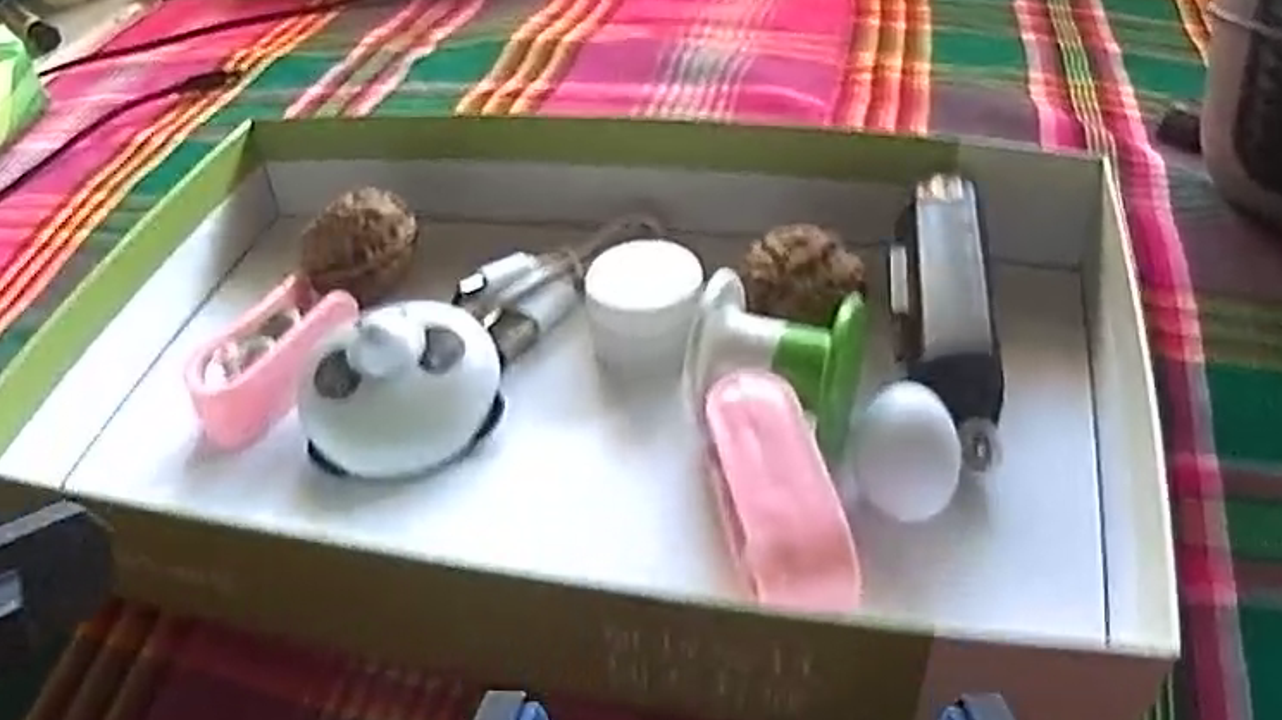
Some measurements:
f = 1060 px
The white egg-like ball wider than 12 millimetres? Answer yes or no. yes
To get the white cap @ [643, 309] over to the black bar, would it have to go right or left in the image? right
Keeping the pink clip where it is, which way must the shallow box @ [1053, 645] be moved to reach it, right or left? left
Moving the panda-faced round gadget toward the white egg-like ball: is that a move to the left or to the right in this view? right
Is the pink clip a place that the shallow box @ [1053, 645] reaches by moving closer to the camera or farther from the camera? farther
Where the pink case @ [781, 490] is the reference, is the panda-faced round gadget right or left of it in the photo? left
